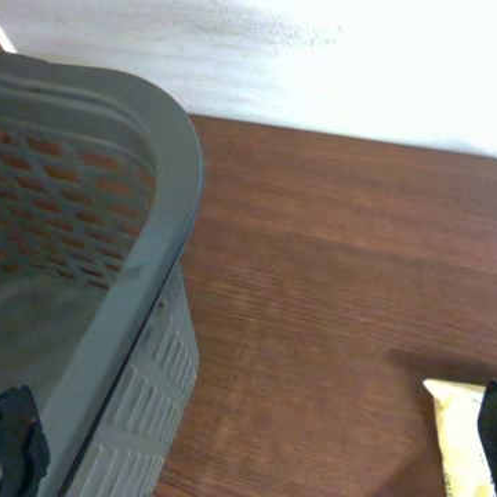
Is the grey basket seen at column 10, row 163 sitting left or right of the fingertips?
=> Left!
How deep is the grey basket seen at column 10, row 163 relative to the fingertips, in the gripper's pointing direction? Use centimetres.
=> About 21.0 cm.
